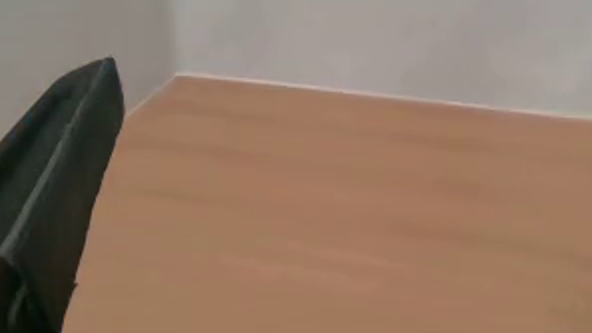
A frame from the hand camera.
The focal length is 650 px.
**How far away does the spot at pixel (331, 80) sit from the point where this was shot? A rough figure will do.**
About 105 centimetres.

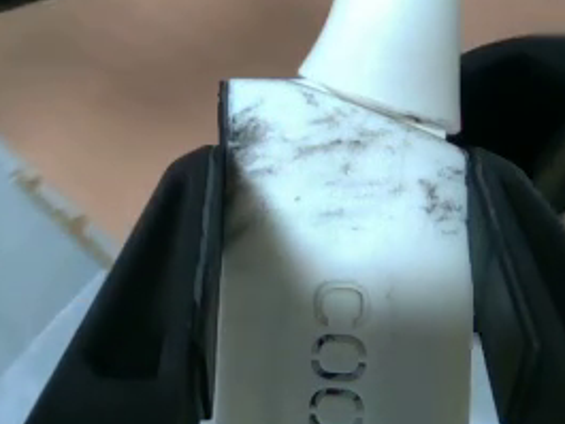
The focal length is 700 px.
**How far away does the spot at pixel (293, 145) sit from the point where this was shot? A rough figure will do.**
About 13 centimetres.

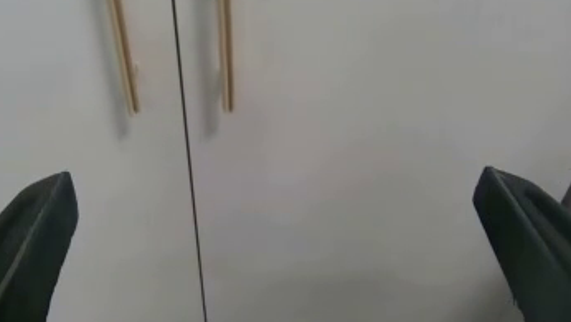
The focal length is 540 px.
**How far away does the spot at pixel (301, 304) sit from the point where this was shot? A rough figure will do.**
About 72 centimetres.

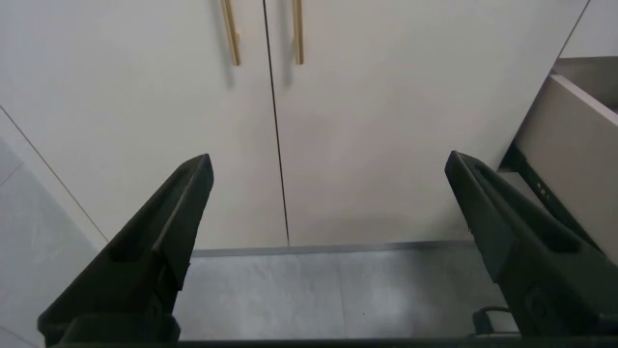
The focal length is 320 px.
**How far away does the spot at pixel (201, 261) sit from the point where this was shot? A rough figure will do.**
About 87 centimetres.

